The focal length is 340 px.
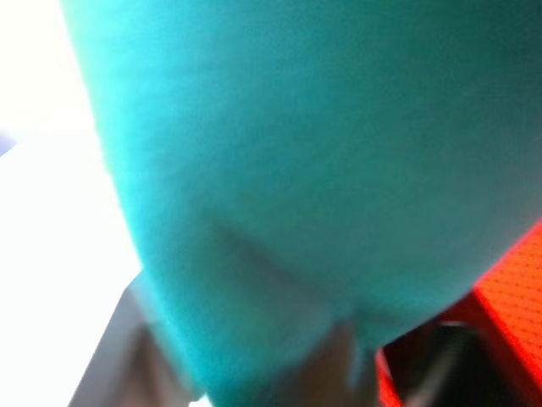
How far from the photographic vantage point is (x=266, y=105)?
0.207 ft

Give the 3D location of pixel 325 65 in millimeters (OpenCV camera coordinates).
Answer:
(11, -25, 61)

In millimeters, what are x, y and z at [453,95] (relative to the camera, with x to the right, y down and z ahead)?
(35, -20, 62)

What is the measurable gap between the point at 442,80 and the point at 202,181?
1.93 inches

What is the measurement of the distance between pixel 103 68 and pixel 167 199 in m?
0.026

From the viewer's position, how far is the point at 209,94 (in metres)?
0.064

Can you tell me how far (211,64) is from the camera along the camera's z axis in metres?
0.062

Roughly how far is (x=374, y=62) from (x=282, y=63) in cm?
1.7

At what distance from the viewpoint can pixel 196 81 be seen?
6.3cm

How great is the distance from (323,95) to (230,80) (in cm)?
1.8

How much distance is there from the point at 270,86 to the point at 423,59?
0.028 metres

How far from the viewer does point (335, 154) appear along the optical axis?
2.54 inches

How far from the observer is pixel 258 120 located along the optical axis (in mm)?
64

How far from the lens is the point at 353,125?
0.064m

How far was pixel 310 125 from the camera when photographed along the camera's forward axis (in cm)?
6.3

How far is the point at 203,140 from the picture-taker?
0.215 ft

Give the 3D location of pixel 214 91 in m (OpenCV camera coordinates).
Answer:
(-0.010, -0.021, 0.064)

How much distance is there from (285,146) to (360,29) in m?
0.024
